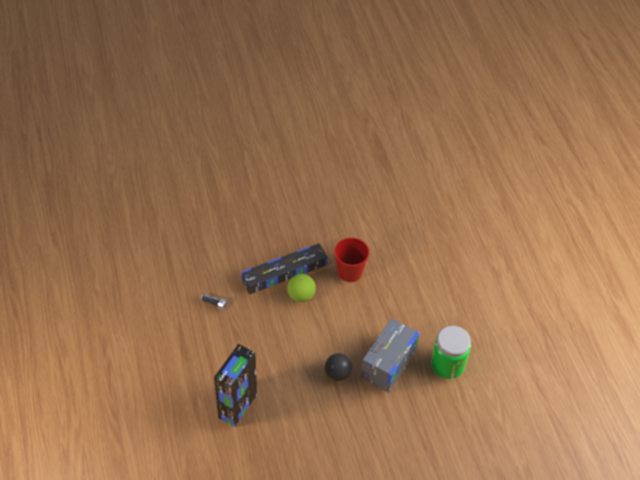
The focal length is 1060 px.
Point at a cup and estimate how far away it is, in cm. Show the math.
Location: (351, 258)
Opposite edges: (342, 279), (356, 238)
Apparent size = √((356 − 342)² + (279 − 238)²) = 43 px
Physical size ≈ 9.4 cm
Distance from the camera = focal length × physical size ÷ apparent size = 1060 × 9.4 ÷ 43 = 231.7 cm
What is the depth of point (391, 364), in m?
2.134
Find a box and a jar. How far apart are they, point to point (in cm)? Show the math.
Box: at (284, 268), depth ≈ 231.7 cm
Jar: at (450, 352), depth ≈ 212.1 cm
Offset in the image plane ≈ 37.4 cm
Depth offset = 231.7 − 212.1 = 19.6 cm
Straight-line distance = √(offset in the image plane² + depth offset²) = √(37.4² + 19.6²) = 42.2 cm
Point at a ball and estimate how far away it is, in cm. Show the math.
Location: (338, 366)
Opposite edges: (338, 353), (338, 380)
Apparent size = 380 − 353 = 27 px
Physical size ≈ 5.4 cm
Distance from the camera = focal length × physical size ÷ apparent size = 1060 × 5.4 ÷ 27 = 212.0 cm
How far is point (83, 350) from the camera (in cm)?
221.9
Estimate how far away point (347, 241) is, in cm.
231.8
